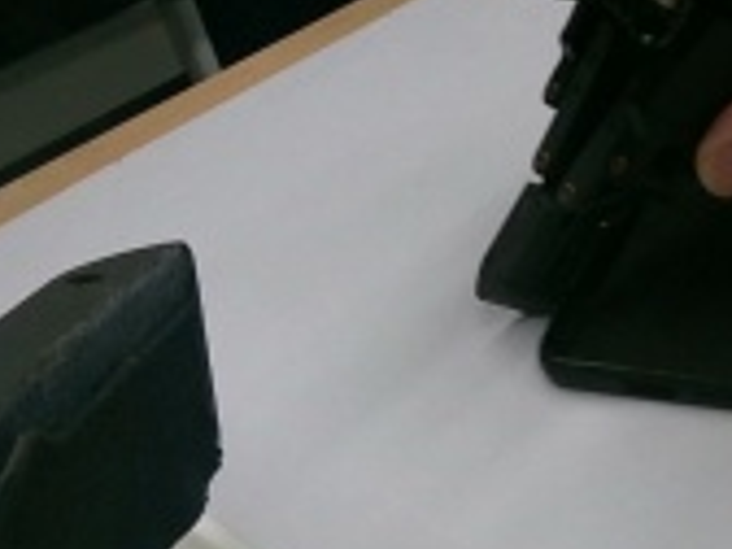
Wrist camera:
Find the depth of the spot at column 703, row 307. 27 cm
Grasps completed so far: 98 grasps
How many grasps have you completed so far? I have completed 98 grasps so far.
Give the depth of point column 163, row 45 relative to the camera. 198 cm
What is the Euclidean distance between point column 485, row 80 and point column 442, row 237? 15 cm
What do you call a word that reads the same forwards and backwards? A word that reads the same forwards and backwards is called a palindrome.
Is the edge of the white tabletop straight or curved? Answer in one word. Straight
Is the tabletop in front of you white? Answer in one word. Yes
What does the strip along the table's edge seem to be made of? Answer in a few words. Light-coloured wood
